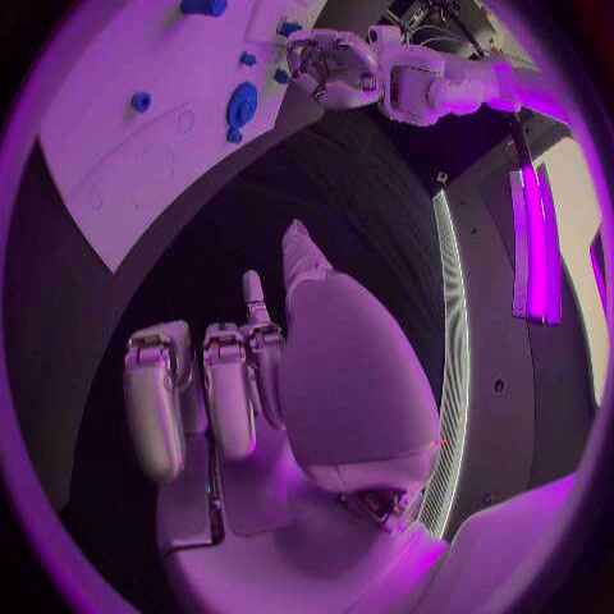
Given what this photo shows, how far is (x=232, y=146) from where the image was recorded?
0.245m

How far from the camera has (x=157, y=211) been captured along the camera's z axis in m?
0.172

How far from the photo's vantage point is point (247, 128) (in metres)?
0.247

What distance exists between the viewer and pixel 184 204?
0.771 feet

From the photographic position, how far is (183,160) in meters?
0.165

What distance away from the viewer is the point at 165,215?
20.2cm
